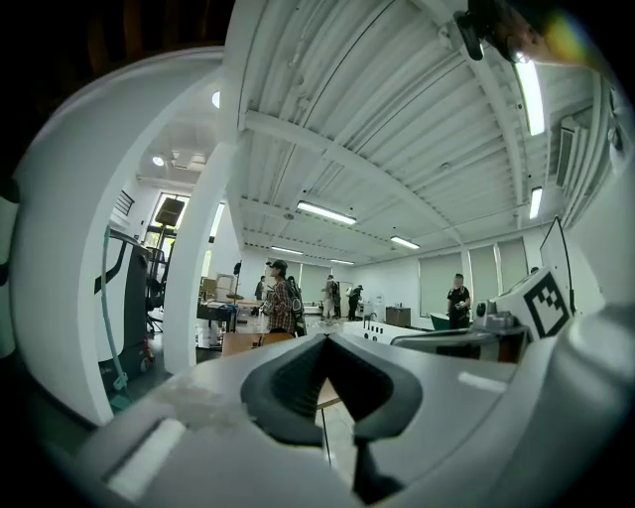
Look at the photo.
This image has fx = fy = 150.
Query: Taking depth into account, what's the distance between the surface at (366, 203) and the surface at (352, 189)? In meters, please.
Result: 0.50m
Query: what is distance of the surface at (352, 189) to the camera
In meters, please.
Result: 2.34m.
Query: Distance of the surface at (423, 296) relative to the surface at (391, 246)? In meters, please.
Result: Roughly 1.92m.
Query: I'm trying to figure out how much farther back the surface at (335, 187) is than the surface at (367, 160). Any idea? In meters, please.
Result: It's 0.59m deeper.
Query: Distance of the surface at (391, 246) from the lens? In meters, please.
Result: Its depth is about 4.29m.
Query: What is the Euclidean distance between the surface at (335, 187) and the surface at (407, 193)? In meters, please.
Result: About 1.15m apart.
Query: Which is closer to where the photo was taken from, the surface at (366, 203) or the surface at (407, 193)?
Result: It's the surface at (407, 193).
